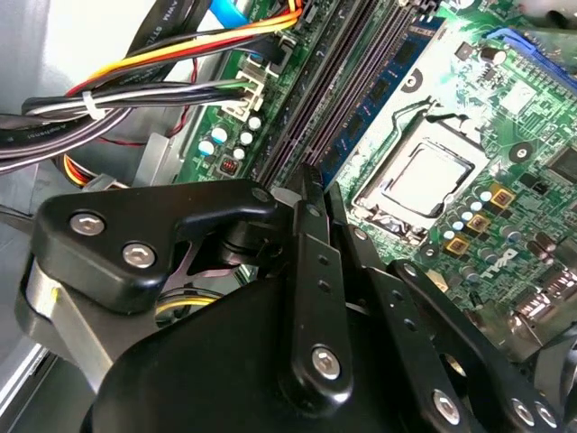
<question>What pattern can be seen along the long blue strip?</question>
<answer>A row of dark rectangles</answer>
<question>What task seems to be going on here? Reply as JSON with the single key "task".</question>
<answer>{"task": "working on the inside of a computer with a gripper"}</answer>
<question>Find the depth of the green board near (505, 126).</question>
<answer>18.0 centimeters.</answer>
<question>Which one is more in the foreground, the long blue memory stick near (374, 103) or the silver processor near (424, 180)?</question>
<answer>The long blue memory stick.</answer>
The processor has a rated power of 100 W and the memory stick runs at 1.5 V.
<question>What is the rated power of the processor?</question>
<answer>The processor's rated power is 100 W.</answer>
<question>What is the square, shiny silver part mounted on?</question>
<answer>A green circuit board</answer>
